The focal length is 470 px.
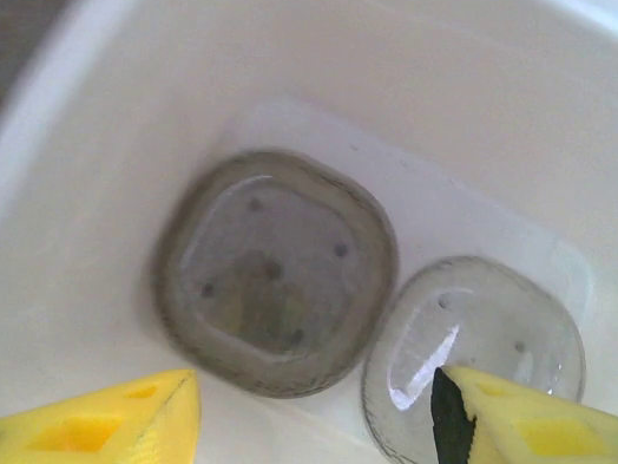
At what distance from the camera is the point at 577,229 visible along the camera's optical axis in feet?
1.044

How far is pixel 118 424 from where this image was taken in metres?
0.071

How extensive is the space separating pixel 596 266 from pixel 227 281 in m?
0.264

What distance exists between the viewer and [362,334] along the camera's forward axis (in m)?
0.313

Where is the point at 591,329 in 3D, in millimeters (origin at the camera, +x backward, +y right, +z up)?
(-332, 201, -70)

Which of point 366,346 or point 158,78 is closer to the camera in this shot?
point 158,78

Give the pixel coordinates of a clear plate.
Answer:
(475, 342)

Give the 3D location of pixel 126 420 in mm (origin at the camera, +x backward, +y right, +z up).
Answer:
(-71, -28, -29)

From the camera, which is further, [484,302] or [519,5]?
[484,302]

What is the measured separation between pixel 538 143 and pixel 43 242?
0.231 m

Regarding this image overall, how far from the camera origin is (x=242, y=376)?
28.2cm

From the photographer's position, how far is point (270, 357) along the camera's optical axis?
29.5cm

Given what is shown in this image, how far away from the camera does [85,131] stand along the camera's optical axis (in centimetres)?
16.0

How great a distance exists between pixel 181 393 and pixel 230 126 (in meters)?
0.248

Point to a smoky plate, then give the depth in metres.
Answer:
[275, 270], 0.306 metres

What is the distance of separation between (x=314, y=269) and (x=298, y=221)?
0.034 m

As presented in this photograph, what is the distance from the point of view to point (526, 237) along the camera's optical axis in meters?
0.331

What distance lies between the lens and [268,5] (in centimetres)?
22.6

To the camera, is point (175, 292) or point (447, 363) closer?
point (175, 292)
